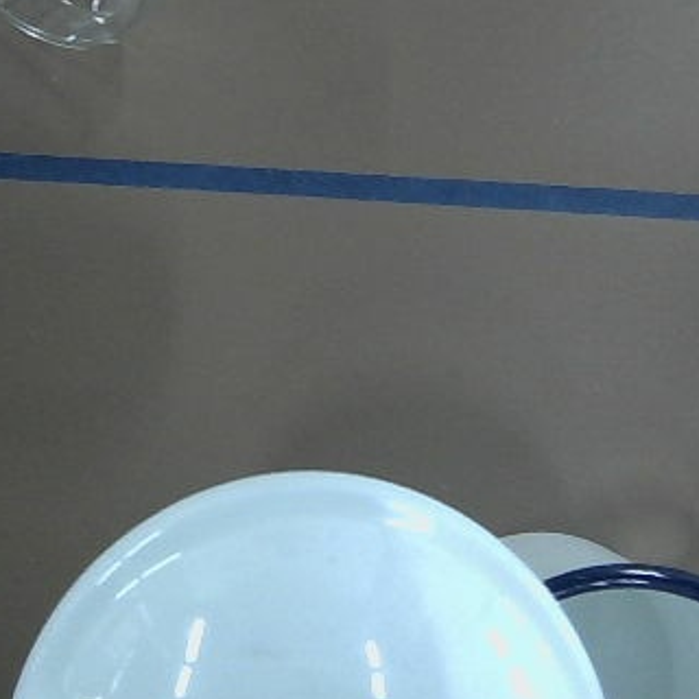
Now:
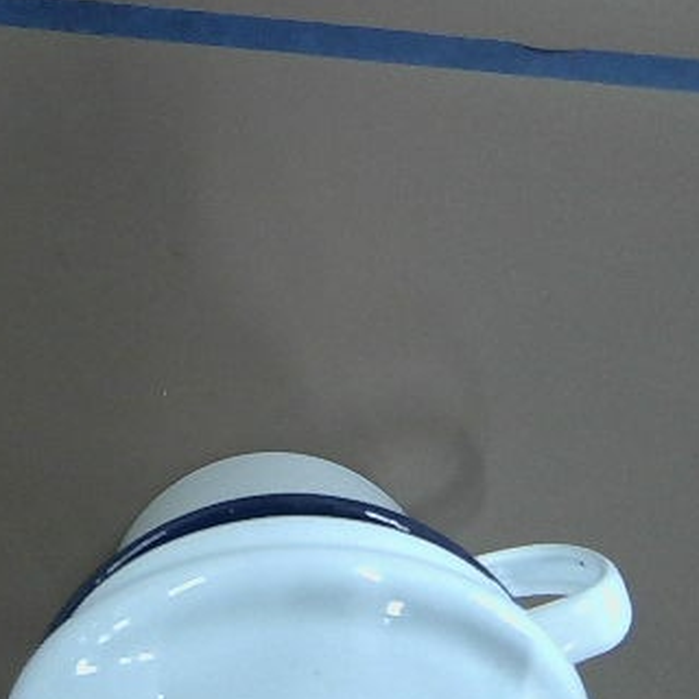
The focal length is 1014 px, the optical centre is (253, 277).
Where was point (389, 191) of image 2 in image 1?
[623, 318]
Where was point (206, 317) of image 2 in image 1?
[478, 424]
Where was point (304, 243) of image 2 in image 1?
[555, 362]
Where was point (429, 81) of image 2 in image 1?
[651, 230]
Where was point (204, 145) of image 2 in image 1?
[471, 285]
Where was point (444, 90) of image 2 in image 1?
[664, 236]
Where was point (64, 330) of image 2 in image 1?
[364, 436]
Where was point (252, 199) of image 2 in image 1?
[511, 328]
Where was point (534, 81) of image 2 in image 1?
out of view
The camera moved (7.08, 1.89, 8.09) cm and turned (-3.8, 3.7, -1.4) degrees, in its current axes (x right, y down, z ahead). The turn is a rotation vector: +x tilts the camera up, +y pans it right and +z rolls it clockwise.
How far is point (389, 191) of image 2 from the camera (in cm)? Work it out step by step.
Match in image 1: (623, 318)
Lens distortion: small
Corrected for the turn = (623, 318) rotated by (3.8, -3.7, 1.4) degrees = (550, 259)
Shift in x = 550 - 389 = 161 px
Pixels from centre = 550 - 253 = 297 px
Depth = (focal length * move right - pixels from centre * move ahead) / shift = (1014 * 7.08 - 297 * 8.09) / 161 = (7179.12 - 2402.73) / 161 = 4776.39 / 161 = 29.7 cm
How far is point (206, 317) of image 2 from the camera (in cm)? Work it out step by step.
Match in image 1: (478, 424)
Lens distortion: small
Corrected for the turn = (478, 424) rotated by (3.8, -3.7, 1.4) degrees = (406, 359)
Shift in x = 406 - 206 = 200 px
Pixels from centre = 406 - 253 = 153 px
Depth = (focal length * move right - pixels from centre * move ahead) / shift = (1014 * 7.08 - 153 * 8.09) / 200 = (7179.12 - 1237.77) / 200 = 5941.35 / 200 = 29.7 cm
